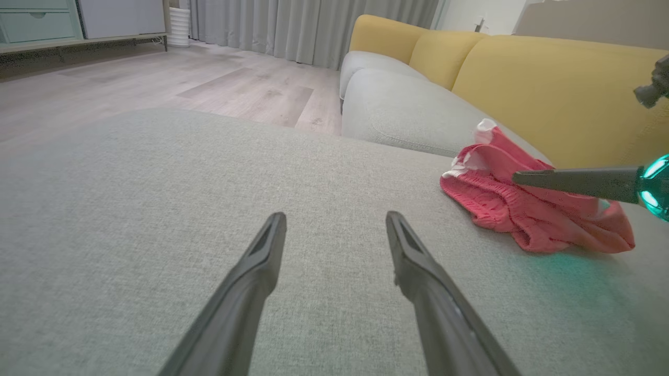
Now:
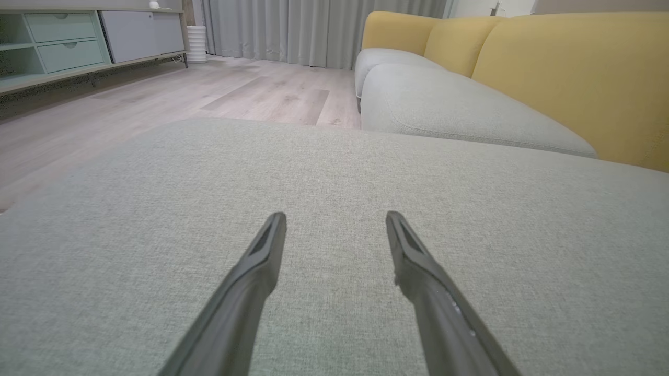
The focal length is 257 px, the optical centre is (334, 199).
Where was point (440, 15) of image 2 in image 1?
[428, 25]
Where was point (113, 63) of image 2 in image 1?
[85, 39]
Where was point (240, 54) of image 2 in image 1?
[225, 42]
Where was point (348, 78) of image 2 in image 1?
[333, 78]
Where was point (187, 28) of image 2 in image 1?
[170, 10]
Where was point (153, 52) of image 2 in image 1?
[130, 31]
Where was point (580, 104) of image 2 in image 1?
[549, 126]
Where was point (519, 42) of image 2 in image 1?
[498, 61]
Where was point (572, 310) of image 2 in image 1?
[512, 338]
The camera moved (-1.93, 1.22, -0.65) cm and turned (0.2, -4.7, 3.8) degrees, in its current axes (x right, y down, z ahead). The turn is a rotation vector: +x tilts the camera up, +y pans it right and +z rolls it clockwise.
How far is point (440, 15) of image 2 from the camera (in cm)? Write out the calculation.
Match in image 1: (428, 25)
Lens distortion: small
Without the rotation = (428, 25) rotated by (-0.2, 4.7, -3.8) degrees = (440, 14)
Disparity in y = 14 - 15 = -1 px, too small to triangulate
Estimated depth ~ 303.9 cm
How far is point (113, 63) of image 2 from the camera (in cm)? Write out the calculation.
Match in image 1: (85, 39)
Lens distortion: too large to triangulate
Estimated depth ~ 169.6 cm
